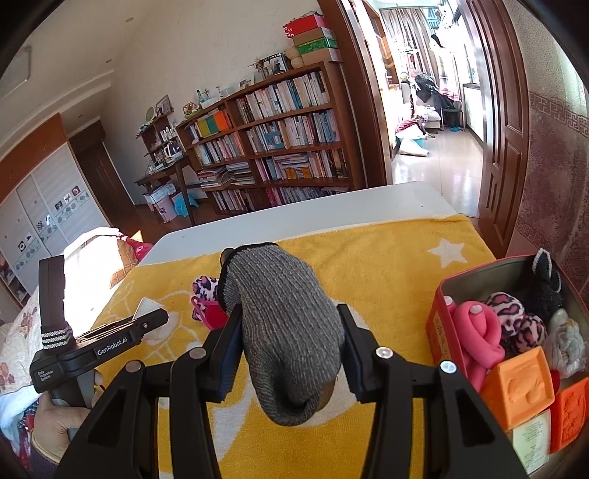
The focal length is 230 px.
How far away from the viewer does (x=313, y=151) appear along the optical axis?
1386mm

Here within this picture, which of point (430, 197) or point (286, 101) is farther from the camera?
point (286, 101)

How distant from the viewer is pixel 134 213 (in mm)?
3860

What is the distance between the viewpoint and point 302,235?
0.400m

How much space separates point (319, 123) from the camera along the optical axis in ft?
4.022

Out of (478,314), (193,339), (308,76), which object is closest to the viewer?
(478,314)

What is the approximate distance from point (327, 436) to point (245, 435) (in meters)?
0.077

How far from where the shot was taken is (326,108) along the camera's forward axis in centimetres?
109.8

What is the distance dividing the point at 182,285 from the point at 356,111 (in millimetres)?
1373

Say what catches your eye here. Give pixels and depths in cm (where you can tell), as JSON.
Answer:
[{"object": "black sock", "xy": [545, 287]}, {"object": "pink soft toy", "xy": [475, 332], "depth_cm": 11.8}, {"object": "red tin box", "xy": [440, 313], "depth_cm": 15.5}]

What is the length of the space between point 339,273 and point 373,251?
2.49 inches

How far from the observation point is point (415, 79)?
2.673 meters

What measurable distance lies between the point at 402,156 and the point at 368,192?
2.531 m

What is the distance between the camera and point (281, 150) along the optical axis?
1477 mm

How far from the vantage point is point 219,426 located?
0.169m

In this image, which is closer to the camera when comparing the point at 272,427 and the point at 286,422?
the point at 286,422

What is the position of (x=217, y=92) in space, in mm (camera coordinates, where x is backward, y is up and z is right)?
(-1528, 1377, -629)

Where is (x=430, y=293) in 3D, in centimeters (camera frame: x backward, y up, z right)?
(-22.5, -4.9, 16.5)
